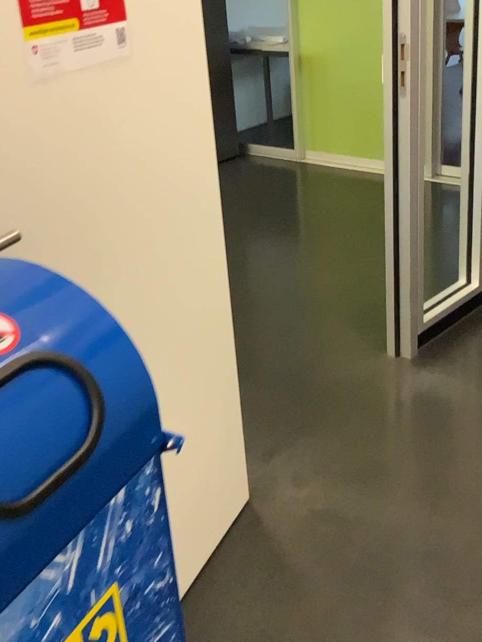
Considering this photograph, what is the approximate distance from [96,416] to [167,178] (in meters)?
0.88

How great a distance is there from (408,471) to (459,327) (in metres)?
0.95

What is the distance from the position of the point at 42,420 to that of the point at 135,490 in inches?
7.8

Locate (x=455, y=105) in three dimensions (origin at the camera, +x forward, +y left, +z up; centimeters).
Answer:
(301, -79, 80)

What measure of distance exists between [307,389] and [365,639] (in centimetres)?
109

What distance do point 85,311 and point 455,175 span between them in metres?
2.37

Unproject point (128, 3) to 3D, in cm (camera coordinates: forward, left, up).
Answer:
(153, 21, 59)

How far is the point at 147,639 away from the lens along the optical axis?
1103mm

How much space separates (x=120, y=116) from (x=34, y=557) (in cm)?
92

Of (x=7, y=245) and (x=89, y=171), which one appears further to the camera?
(x=89, y=171)

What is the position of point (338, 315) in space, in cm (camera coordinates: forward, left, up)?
(335, -39, 2)

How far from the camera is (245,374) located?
2966 mm

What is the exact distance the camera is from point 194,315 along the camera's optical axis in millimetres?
1918

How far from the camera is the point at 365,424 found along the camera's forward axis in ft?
8.57

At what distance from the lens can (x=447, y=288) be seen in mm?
3233

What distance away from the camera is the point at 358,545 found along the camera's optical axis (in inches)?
83.2

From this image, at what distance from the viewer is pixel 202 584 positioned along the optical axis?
6.66 feet

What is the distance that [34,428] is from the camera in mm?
874

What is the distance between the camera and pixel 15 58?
1.27 metres
